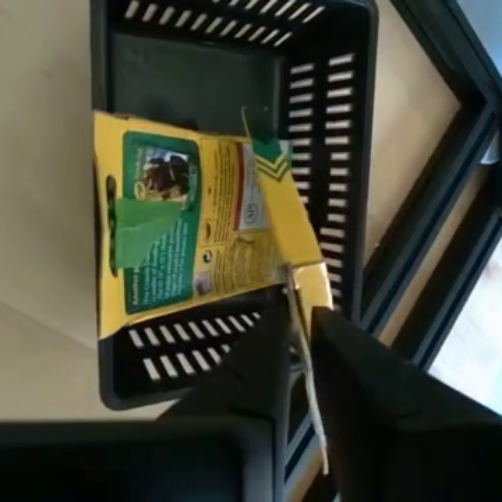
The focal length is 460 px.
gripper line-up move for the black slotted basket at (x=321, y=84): Right 2 centimetres / up 5 centimetres
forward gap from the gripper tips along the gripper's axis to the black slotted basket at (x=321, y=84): 12 centimetres
